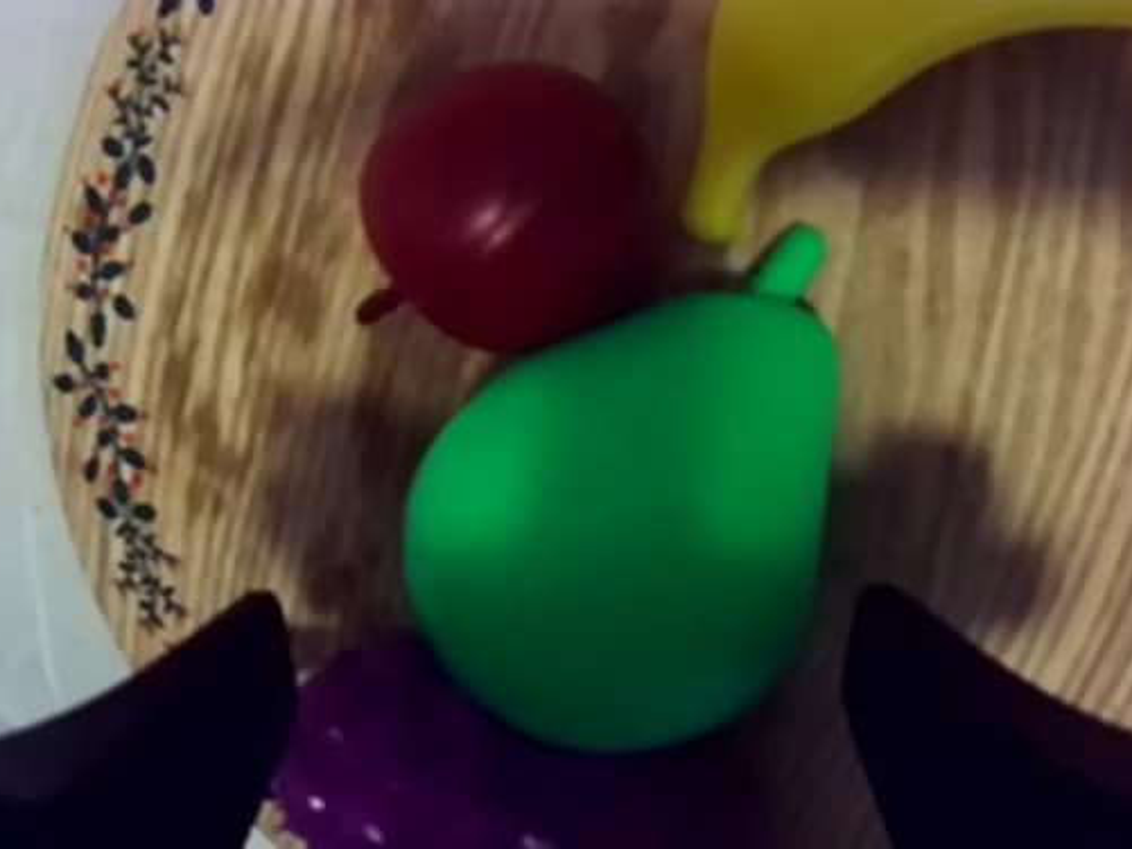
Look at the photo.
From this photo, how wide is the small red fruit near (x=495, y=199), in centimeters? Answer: 4.9 centimeters
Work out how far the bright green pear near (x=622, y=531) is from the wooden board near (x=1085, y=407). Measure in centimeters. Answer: 9.5 centimeters
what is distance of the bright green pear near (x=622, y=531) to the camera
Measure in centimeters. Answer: 12.4 centimeters
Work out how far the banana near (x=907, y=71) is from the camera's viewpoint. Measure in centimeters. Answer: 12.9 centimeters
